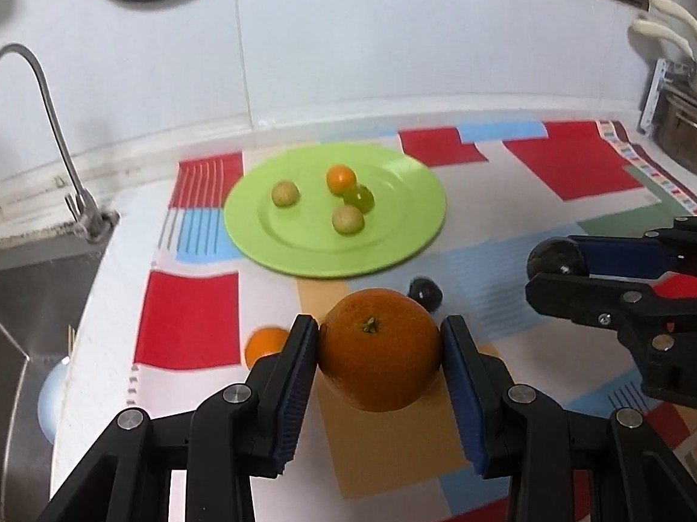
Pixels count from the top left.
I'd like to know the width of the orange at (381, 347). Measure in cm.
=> 3.9 cm
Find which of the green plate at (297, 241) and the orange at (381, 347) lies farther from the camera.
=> the green plate
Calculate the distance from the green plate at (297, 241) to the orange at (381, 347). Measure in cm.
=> 23.5 cm
